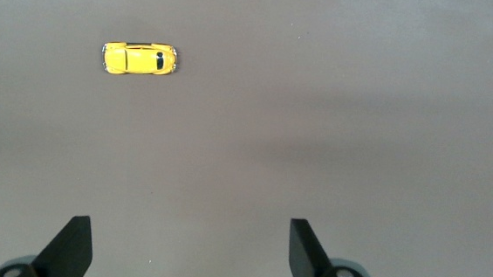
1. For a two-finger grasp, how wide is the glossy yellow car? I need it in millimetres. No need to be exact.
46 millimetres
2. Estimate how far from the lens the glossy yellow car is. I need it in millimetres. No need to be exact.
498 millimetres
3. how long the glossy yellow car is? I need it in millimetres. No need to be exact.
109 millimetres
